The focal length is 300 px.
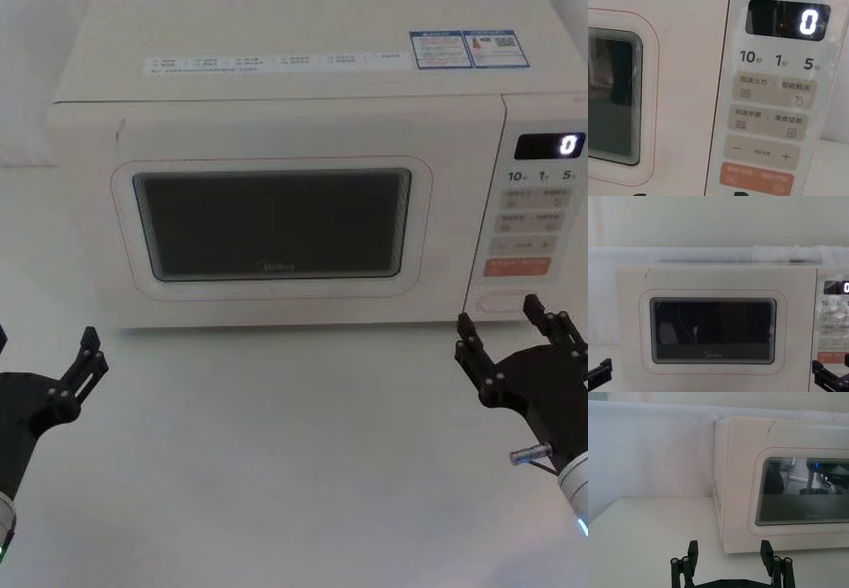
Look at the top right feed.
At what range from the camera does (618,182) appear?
27.6 centimetres

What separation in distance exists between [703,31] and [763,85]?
5.9 centimetres

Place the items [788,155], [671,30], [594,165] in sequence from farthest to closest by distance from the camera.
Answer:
[594,165]
[788,155]
[671,30]

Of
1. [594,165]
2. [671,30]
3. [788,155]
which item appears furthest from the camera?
[594,165]

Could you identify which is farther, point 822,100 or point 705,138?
point 705,138

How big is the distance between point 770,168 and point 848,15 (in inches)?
4.94

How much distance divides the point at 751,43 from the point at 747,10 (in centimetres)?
2.2

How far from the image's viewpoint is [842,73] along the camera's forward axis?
0.514 metres

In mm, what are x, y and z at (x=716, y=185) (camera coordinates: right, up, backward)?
(-2, -76, -262)

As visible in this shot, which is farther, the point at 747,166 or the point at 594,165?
the point at 594,165

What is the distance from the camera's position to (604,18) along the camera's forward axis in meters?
0.227

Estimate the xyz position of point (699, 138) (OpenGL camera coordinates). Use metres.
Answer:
(-0.016, -0.034, -0.250)

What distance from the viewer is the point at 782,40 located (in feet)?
0.714

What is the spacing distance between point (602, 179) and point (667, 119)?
3.83 inches

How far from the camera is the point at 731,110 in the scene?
23.9 centimetres

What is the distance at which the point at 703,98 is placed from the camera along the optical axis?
0.238 metres

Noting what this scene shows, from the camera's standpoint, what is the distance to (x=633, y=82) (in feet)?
0.802

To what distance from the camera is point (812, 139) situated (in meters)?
0.240

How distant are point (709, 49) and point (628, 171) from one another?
138 millimetres

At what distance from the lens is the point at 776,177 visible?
0.254m

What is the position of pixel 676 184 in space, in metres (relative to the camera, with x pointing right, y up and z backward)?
(-0.038, -0.078, -0.268)

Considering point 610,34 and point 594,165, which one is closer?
point 610,34

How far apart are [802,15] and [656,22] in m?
0.103
